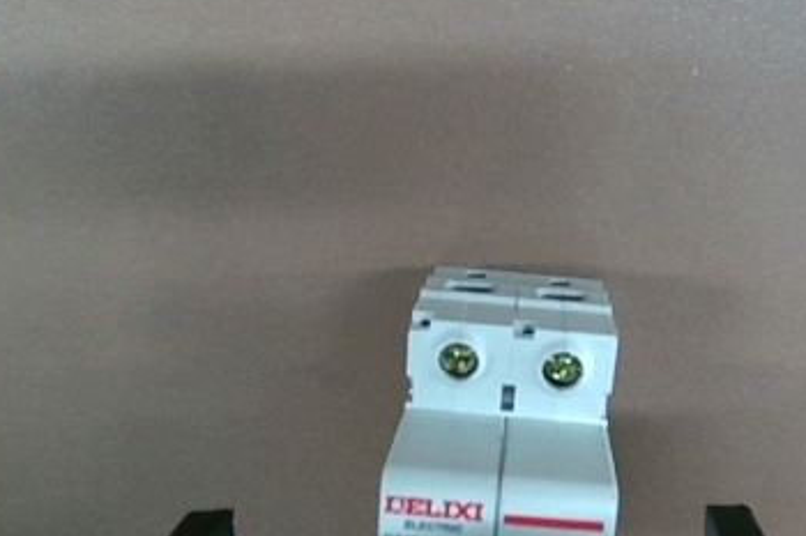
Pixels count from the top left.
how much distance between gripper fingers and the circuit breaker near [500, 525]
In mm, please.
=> 29 mm.
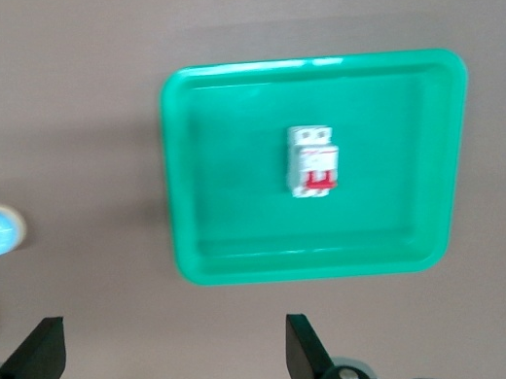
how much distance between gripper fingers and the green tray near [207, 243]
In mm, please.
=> 324 mm.
